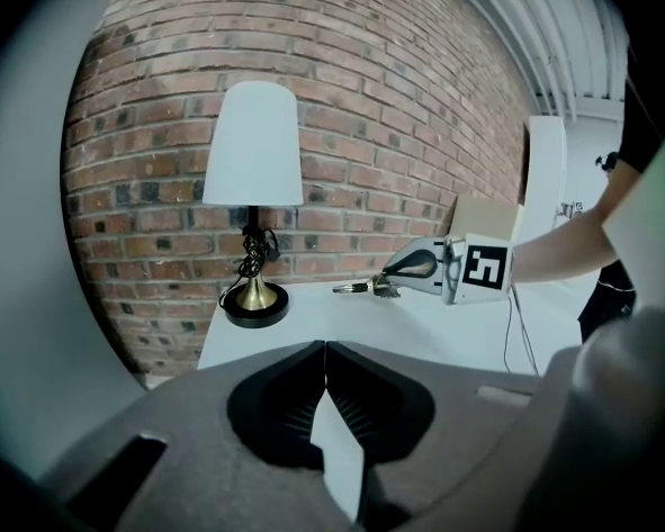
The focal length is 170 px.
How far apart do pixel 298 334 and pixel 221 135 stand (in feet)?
1.08

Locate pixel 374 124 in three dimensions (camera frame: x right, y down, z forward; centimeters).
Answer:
(10.8, -35.3, 34.3)

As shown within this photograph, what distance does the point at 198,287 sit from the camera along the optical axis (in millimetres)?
351

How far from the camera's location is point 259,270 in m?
0.29

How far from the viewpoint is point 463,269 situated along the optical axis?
0.642 ft

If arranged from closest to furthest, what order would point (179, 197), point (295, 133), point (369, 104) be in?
1. point (295, 133)
2. point (179, 197)
3. point (369, 104)

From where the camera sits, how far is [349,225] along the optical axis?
1.423 feet

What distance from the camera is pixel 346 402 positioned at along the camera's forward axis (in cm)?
8.6

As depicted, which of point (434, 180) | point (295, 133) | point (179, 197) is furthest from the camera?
point (434, 180)

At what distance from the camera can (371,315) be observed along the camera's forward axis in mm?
361

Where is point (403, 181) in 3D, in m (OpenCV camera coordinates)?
(0.206, -0.242, 0.440)

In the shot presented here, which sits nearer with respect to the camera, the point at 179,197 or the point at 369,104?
the point at 179,197

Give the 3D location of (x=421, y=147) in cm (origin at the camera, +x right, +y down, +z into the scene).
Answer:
(27.1, -35.3, 41.6)

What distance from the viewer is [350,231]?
0.44m

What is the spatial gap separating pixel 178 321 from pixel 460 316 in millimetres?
761

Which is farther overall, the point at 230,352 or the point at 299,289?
the point at 299,289

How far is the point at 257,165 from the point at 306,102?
0.25 metres

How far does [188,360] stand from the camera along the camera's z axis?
41.2cm

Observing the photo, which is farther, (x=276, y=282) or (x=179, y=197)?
(x=276, y=282)

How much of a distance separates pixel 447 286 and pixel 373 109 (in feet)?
1.43

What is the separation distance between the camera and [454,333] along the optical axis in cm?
32.3

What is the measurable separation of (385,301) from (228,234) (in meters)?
0.40

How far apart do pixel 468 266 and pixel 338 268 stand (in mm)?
328
